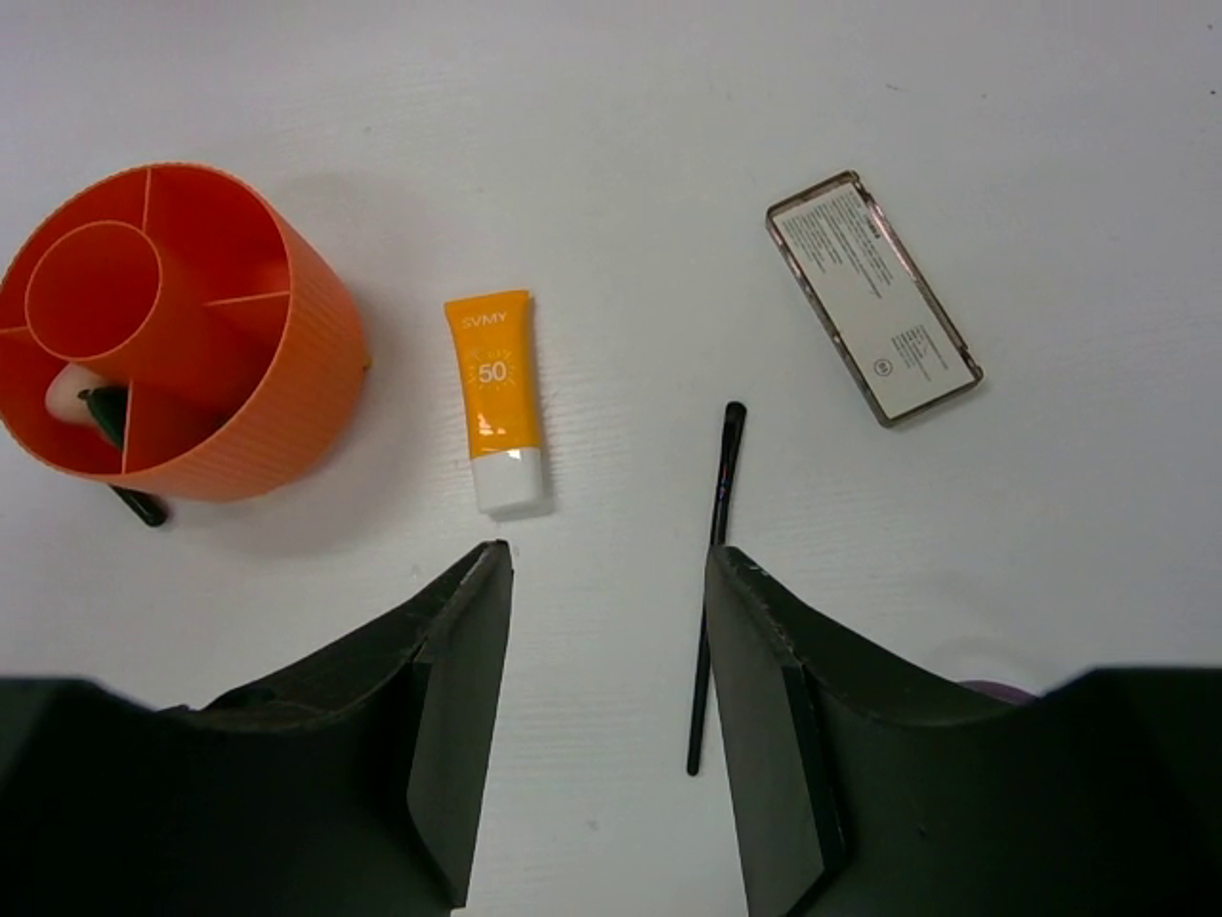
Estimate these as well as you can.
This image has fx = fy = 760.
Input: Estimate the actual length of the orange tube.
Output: Around 11.7 cm long.
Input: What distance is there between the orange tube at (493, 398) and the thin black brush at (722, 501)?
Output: roughly 12.4 cm
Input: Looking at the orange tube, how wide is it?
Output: Approximately 3.7 cm.
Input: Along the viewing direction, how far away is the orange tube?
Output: About 37.6 cm.
